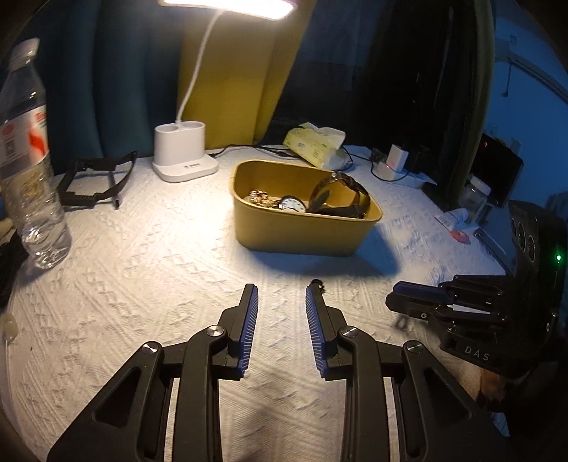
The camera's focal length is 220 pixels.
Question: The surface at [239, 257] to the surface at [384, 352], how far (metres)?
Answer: 0.163 m

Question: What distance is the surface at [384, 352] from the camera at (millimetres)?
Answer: 69 mm

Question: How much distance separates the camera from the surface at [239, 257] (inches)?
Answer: 8.2 in

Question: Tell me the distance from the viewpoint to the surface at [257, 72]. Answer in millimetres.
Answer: 334 mm

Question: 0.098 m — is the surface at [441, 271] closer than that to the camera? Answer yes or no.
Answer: No

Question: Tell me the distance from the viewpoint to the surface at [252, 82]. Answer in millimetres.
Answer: 350 mm

